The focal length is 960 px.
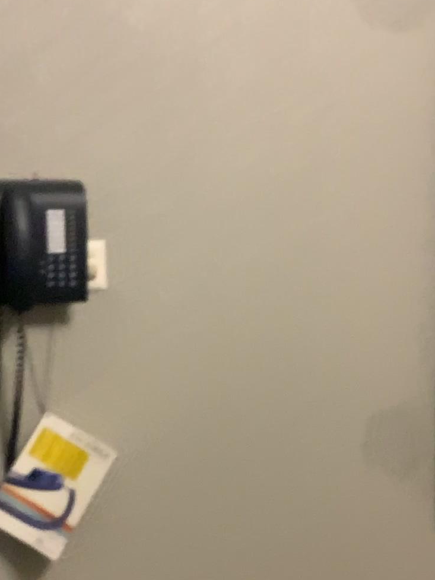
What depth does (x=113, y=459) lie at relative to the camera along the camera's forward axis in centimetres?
173

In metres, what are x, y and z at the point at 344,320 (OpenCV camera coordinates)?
(0.25, 0.06, 1.90)

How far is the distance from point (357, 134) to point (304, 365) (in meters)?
0.46

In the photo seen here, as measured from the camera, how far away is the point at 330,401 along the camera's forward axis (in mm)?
1894

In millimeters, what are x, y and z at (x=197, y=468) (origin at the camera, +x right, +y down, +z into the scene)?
(-38, 336, 1793)

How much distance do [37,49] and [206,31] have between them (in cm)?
32

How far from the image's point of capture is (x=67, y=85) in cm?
168

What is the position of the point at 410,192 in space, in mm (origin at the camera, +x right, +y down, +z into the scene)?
(383, -193, 1924)

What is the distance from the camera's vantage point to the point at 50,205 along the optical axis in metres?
1.61

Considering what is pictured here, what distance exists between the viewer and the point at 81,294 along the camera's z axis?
168 centimetres

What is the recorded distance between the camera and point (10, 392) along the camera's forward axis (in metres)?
1.65

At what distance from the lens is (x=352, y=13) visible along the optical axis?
1.87m

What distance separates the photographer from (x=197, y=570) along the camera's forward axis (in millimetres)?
1800

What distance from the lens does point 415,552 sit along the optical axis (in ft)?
6.51
